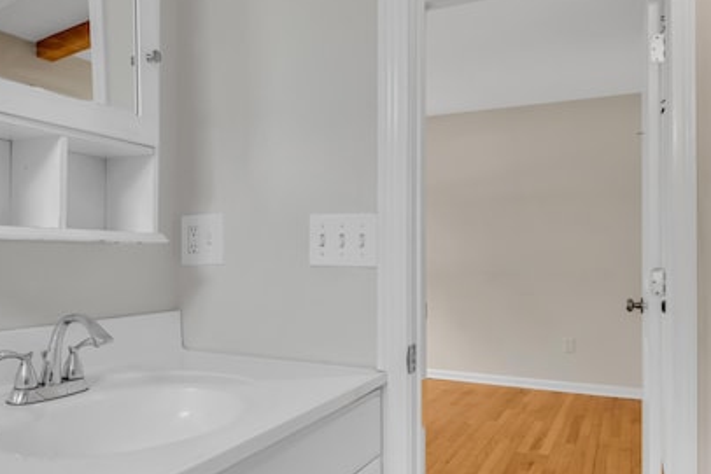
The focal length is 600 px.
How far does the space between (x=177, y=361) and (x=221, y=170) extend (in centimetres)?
45

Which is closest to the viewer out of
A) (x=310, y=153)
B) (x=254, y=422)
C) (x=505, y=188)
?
(x=254, y=422)

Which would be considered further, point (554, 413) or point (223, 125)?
point (554, 413)

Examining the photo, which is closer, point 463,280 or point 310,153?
point 310,153

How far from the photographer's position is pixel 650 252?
6.58 feet

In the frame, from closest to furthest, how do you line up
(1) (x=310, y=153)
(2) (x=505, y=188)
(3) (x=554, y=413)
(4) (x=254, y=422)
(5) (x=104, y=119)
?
(4) (x=254, y=422) < (5) (x=104, y=119) < (1) (x=310, y=153) < (3) (x=554, y=413) < (2) (x=505, y=188)

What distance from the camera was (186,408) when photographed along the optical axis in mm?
1091

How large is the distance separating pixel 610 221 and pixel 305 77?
4115mm

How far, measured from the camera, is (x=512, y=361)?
16.8 feet

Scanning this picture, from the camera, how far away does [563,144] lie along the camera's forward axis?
198 inches

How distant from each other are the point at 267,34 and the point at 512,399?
3.97 meters

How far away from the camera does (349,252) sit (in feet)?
4.11

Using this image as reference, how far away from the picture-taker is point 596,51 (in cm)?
393

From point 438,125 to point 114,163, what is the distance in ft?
14.6

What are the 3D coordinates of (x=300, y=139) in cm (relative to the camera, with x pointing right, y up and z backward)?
(-12, 21, -130)

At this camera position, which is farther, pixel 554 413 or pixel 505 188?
pixel 505 188

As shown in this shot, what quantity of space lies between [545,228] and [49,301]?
4466 mm

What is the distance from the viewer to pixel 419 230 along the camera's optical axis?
1266 mm

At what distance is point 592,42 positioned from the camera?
3771mm

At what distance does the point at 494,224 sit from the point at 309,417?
449 centimetres

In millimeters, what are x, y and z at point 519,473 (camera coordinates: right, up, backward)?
(806, -1185, -3123)

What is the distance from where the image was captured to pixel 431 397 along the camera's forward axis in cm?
464

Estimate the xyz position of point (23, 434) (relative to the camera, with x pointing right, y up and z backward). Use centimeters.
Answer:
(-49, -29, -83)
